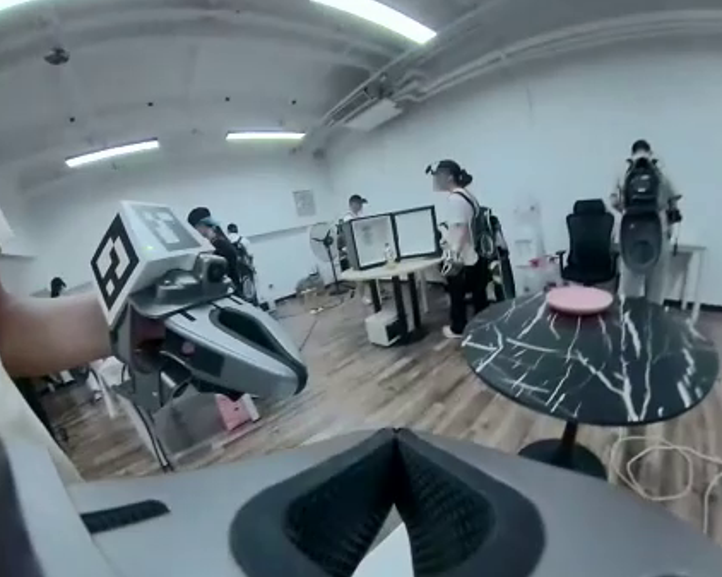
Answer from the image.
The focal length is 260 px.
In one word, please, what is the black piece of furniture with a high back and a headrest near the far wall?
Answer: Chair
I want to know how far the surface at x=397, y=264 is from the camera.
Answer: 2.27 meters
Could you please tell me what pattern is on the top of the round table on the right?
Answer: It has a black marble-like pattern with white veins.
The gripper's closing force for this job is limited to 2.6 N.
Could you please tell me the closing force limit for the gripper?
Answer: The closing force limit is 2.6 N.
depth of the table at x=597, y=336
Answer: 0.55 meters
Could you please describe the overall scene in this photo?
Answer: This is an indoor room with pale walls, a wood-look floor and bright ceiling lights, where several people are standing around. Some of them are wearing backpacks, and there are tables and a chair in the room. Gripper equipment fills much of the foreground.
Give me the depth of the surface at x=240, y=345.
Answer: 0.17 meters
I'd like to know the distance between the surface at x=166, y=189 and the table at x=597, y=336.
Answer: 5.64 meters
